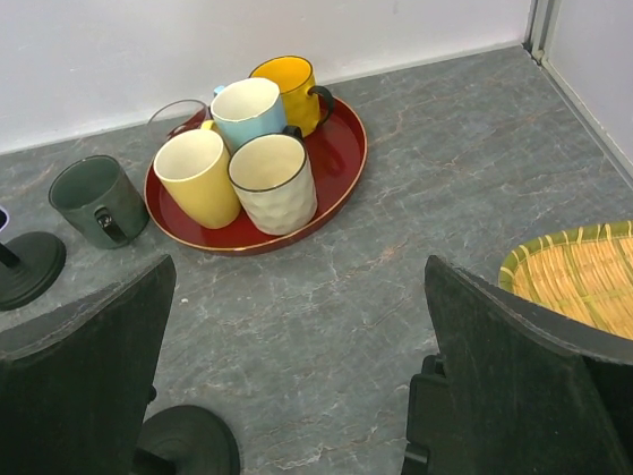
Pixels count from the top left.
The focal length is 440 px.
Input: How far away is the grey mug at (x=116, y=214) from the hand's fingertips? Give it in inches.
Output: 17.0
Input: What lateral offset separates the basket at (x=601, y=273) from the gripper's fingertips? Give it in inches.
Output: 10.8 to the right
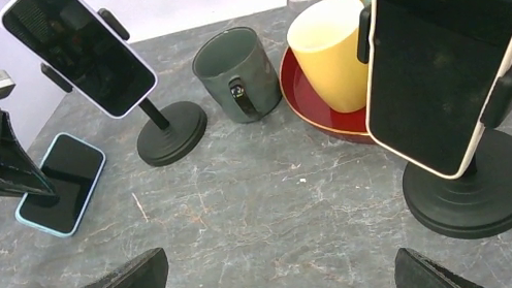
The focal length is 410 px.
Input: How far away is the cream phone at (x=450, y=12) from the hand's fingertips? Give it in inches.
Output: 5.5
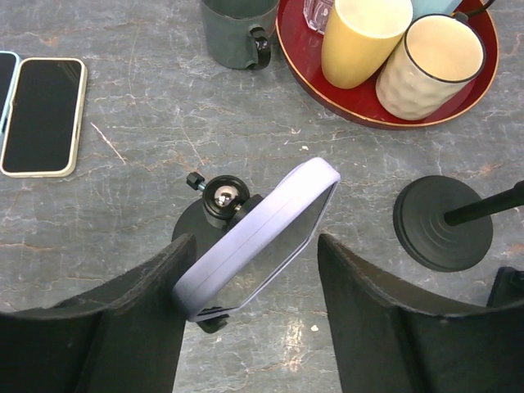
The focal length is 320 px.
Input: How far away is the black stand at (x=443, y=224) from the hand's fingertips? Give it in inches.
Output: 11.3
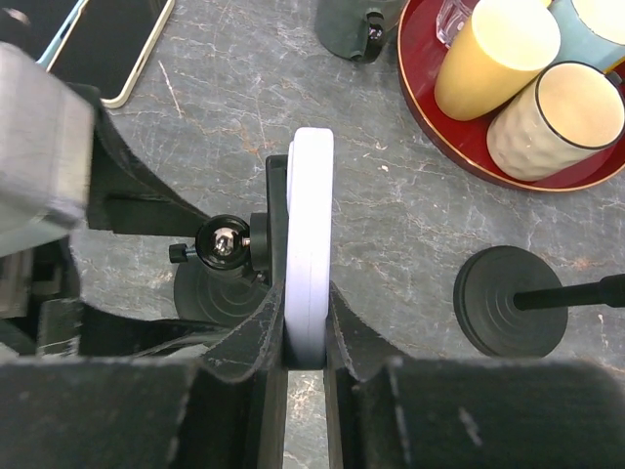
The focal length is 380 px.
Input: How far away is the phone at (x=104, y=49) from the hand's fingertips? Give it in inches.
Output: 14.2
